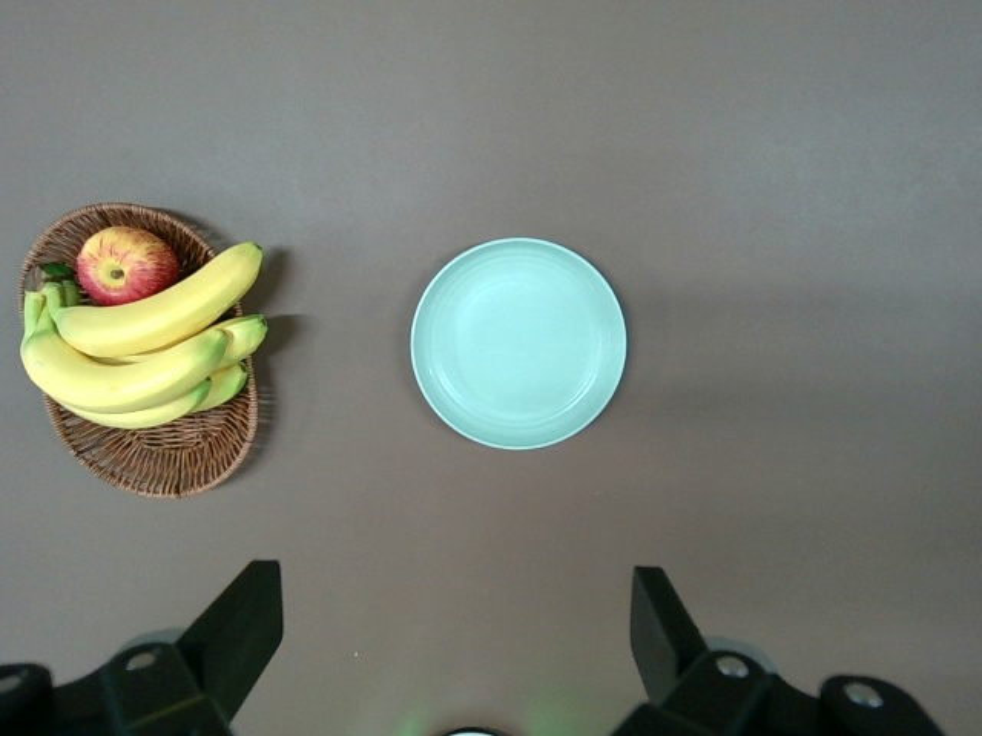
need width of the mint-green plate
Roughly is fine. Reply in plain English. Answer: For the mint-green plate, the width is 0.20 m.
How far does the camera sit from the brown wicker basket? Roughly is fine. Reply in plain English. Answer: Along the camera's viewing axis, the brown wicker basket is 0.60 m out.
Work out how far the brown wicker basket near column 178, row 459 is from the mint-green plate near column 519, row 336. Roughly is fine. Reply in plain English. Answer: Between the brown wicker basket near column 178, row 459 and the mint-green plate near column 519, row 336, the distance is 0.36 m.
